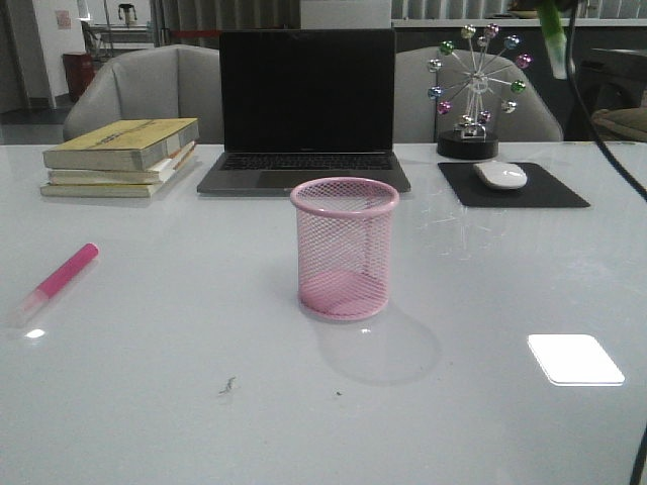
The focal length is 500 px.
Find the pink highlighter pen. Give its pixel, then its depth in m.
(64, 274), 0.461 m
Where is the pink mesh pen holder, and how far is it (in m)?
(345, 223), 0.379 m
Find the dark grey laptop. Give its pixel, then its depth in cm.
(297, 105), 87.1 cm
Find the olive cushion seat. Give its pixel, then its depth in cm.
(621, 124), 158.6 cm
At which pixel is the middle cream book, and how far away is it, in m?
(157, 172), 0.696 m
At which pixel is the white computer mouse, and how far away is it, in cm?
(501, 175), 69.2 cm
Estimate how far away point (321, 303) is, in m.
0.415
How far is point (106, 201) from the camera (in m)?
0.697
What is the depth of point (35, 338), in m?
0.396
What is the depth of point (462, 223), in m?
0.597
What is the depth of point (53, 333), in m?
0.398
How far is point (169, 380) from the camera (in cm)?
35.1
